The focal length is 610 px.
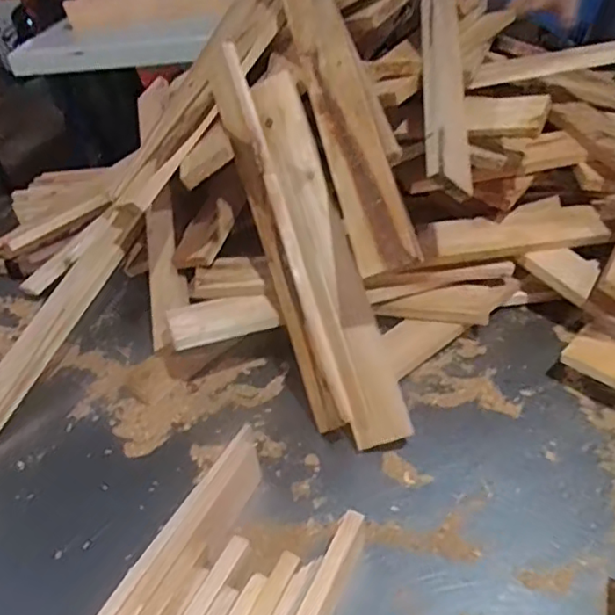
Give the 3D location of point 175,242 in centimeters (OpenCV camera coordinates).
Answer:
(-20.6, -10.2, 94.3)

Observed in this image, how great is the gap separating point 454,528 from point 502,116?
53.9cm

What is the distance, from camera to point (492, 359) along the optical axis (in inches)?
34.53

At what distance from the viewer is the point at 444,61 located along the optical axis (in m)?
0.803

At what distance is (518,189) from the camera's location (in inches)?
35.31

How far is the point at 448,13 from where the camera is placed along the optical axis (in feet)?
2.881

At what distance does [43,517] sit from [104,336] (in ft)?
1.132

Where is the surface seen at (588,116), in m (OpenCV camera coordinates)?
(0.446, -0.304, 0.964)

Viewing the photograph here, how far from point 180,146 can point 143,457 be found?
414 mm

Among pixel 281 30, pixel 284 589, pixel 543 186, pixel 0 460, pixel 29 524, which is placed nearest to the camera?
pixel 284 589

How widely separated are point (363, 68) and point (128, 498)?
2.045ft

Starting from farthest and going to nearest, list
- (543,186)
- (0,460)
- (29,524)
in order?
(543,186)
(0,460)
(29,524)

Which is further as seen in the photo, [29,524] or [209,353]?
[209,353]

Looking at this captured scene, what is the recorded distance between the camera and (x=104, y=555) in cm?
69.8

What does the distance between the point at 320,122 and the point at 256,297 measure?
256mm

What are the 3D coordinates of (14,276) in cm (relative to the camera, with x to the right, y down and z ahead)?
(-56.7, -6.0, 117.4)

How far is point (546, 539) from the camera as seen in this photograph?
2.124 feet

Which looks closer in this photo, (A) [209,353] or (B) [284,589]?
(B) [284,589]

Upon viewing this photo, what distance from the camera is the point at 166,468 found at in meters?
0.772

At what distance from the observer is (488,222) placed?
0.913 meters

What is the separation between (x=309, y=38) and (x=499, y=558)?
690 mm

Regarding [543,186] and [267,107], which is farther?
[543,186]

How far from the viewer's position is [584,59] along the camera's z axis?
95.3 cm
